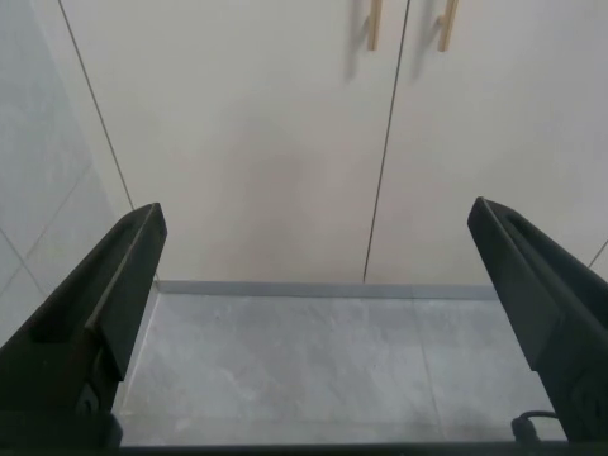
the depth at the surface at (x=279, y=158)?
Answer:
22.7 inches
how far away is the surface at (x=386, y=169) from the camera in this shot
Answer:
23.3 inches
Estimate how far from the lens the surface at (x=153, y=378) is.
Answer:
28.1 inches
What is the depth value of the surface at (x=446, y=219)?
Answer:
26.0 inches
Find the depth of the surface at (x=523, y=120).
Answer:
21.3 inches
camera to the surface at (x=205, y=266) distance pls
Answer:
28.6 inches
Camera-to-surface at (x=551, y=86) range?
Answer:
20.0 inches
